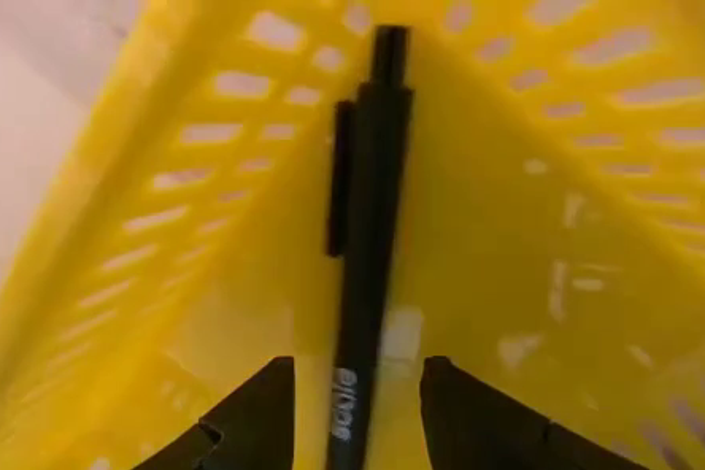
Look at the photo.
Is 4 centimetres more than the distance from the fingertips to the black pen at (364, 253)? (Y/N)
Y
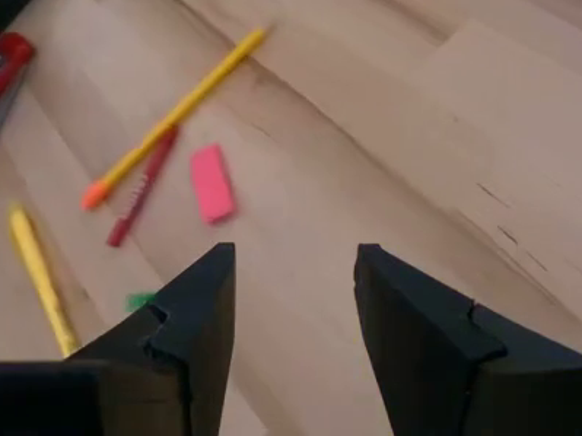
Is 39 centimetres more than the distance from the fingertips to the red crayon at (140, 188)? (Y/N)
Y
